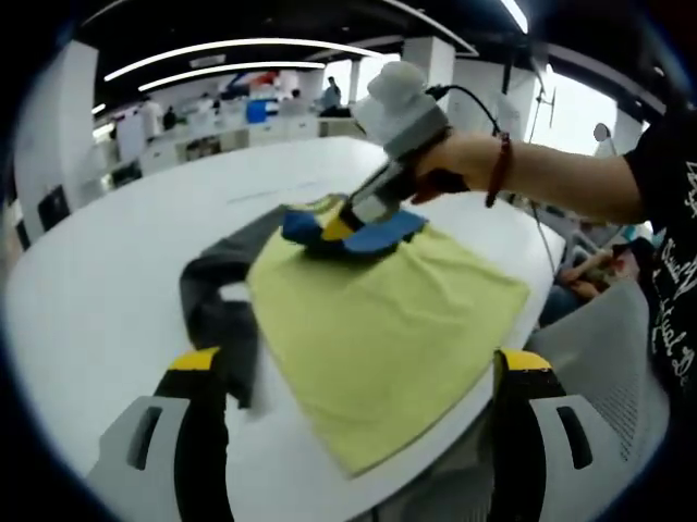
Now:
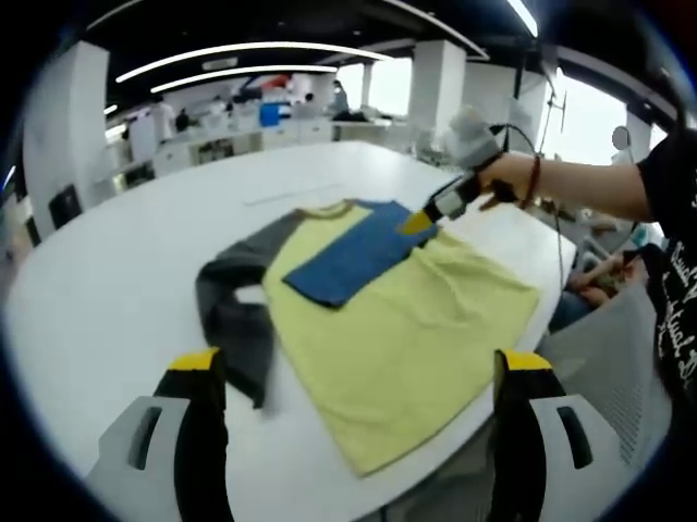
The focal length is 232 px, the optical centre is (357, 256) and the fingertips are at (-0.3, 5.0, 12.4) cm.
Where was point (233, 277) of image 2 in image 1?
[217, 275]
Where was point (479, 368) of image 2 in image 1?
[467, 364]
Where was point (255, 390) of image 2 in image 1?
[240, 390]
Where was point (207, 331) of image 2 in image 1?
[191, 330]
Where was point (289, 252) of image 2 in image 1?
[273, 249]
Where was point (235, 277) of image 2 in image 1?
[219, 275]
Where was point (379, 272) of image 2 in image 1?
[365, 267]
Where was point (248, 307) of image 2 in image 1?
[232, 305]
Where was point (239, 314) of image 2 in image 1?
[223, 313]
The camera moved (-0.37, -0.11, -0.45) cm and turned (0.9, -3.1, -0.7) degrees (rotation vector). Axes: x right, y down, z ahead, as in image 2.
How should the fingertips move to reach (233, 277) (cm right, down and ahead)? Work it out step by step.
Same point in image 1: (217, 275)
Lens distortion: too large to triangulate
Depth by eye ≈ 27.8 cm
Right of the camera ≈ -16.6 cm
Down from the camera ≈ 2.9 cm
Offset = (right, down, depth) − fingertips = (-16.6, 2.9, 27.8) − (-0.3, 5.0, 12.4) = (-16.3, -2.1, 15.4) cm
Would closing now pinch that exact spot? no
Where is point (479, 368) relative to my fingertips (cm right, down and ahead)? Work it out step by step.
Same point in image 1: (467, 364)
Lens distortion: too large to triangulate
Depth by eye ≈ 20.6 cm
Right of the camera ≈ 13.3 cm
Down from the camera ≈ 12.2 cm
Offset = (right, down, depth) − fingertips = (13.3, 12.2, 20.6) − (-0.3, 5.0, 12.4) = (13.6, 7.2, 8.2) cm
Would closing now pinch that exact spot? no
